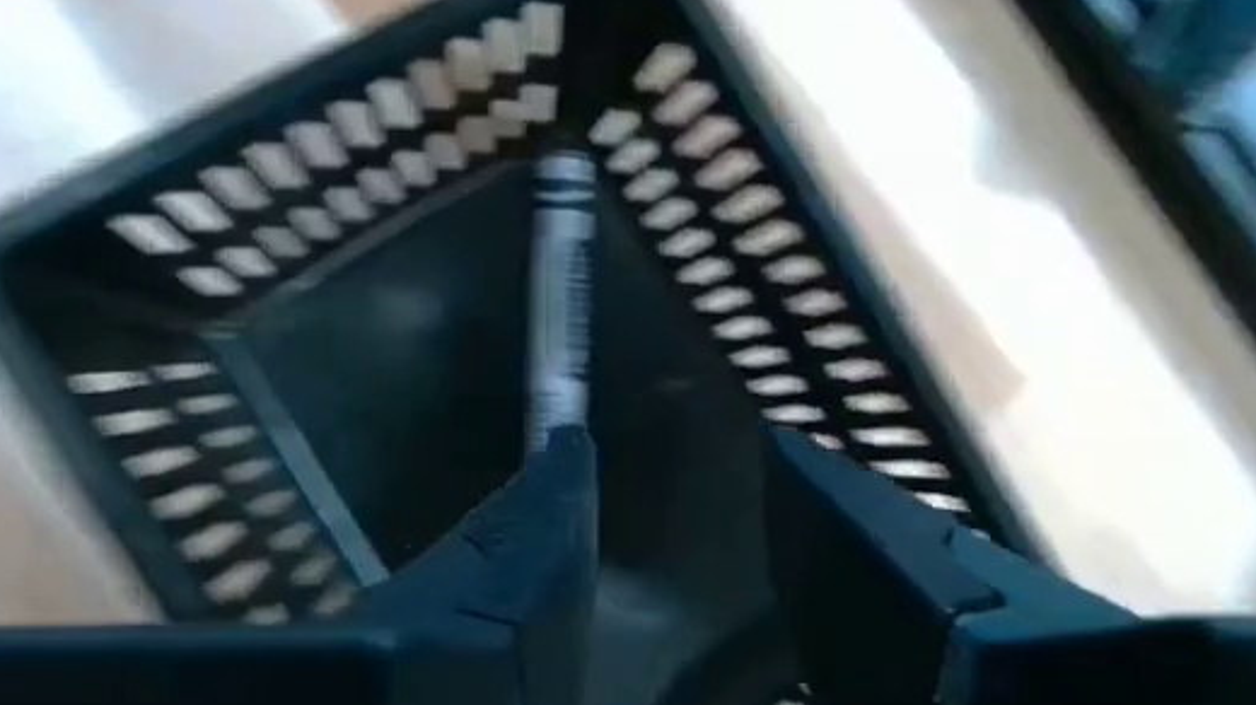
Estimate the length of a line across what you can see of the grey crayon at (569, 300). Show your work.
Physical size ≈ 1.2 cm
Opposite edges: (531, 299), (591, 302)
Size in pixels = sqrt((591 - 531)^2 + (302 - 299)^2) = 60 px
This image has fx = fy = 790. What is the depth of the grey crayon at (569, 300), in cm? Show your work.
Distance from the camera = focal length * physical size / size in pixels = 790 * 1.2 / 60 = 15.8 cm
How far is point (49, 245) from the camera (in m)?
0.104
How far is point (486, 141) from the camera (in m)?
0.154
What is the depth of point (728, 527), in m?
0.169
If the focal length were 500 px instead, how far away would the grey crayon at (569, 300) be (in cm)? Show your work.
Distance from the camera = focal length * physical size / size in pixels = 500 * 1.2 / 60 = 10.0 cm
